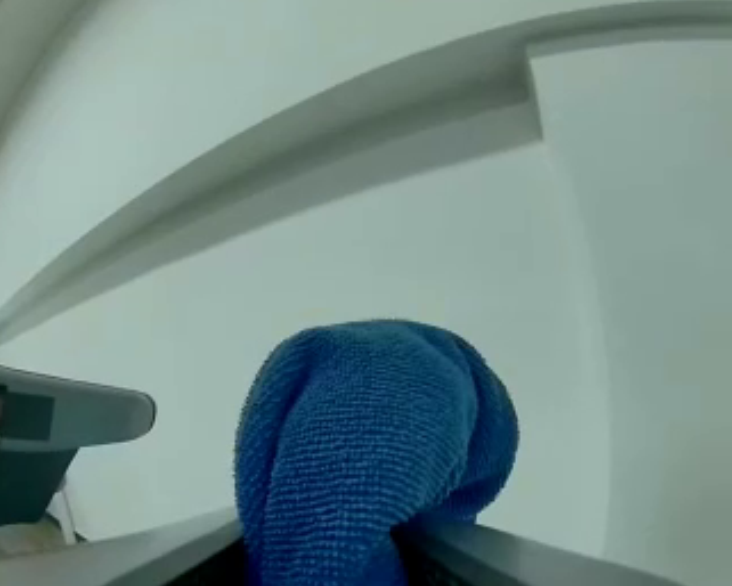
> How much is the distance from the point at column 603, row 434 to the blue knitted cloth located at column 370, row 448 (millimeters)? Digits only.
682
> How much is the distance from the point at column 135, row 144 to the point at column 176, row 233 (millimeters)? Digits only.
302
> How much is the distance from the point at column 329, row 126 to the point at column 395, row 74 (millimeters)? Digits only.
201
> How much is the distance from the point at column 384, row 443 to the point at column 420, row 290 (millimeters)? Digits only.
642
> Estimate the camera's range to the blue knitted cloth located at column 370, row 448. Report lengths in millimeters. Digits only.
75
> How far does the camera sit from the point at column 395, row 74 (millimeters)? Digits only.
620
